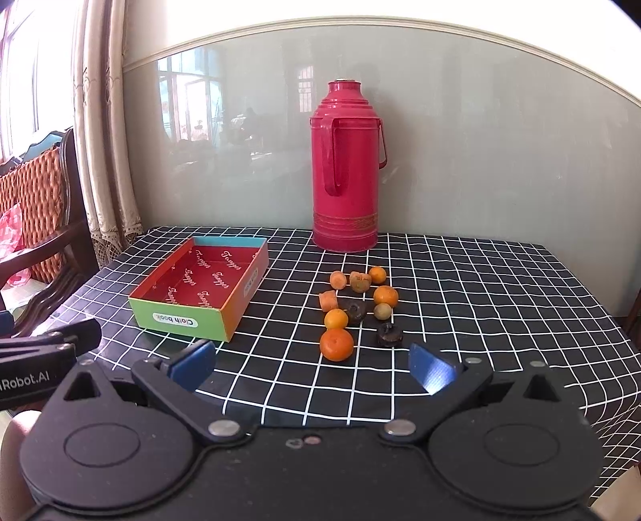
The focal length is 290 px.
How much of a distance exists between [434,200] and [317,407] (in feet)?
1.92

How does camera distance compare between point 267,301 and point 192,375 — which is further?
point 267,301

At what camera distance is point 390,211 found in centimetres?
72.3

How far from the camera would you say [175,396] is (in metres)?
0.07

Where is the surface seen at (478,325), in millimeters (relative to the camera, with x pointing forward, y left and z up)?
(405, -256, -82)

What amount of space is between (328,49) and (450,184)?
1.467 feet

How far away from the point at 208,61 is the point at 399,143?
0.55m

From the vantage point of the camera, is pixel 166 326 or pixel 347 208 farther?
pixel 347 208

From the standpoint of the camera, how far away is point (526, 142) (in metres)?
0.56

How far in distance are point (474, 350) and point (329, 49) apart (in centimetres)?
69.2

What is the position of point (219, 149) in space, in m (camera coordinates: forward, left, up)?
(0.727, 0.250, 0.330)

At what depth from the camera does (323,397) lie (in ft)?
1.04

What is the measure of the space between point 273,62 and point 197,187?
0.41m

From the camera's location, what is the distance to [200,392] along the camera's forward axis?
317 mm

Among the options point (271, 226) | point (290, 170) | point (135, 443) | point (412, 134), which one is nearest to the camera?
point (135, 443)

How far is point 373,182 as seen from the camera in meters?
0.59

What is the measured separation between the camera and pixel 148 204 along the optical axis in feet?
2.76

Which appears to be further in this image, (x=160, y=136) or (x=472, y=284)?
(x=160, y=136)

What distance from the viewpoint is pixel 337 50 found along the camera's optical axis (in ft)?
1.84

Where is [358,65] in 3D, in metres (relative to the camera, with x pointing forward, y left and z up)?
(0.570, -0.107, 0.485)

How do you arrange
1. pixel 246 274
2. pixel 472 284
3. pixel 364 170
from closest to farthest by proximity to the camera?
pixel 246 274 → pixel 472 284 → pixel 364 170

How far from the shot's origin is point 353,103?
1.666 feet

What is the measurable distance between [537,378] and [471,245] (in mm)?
677
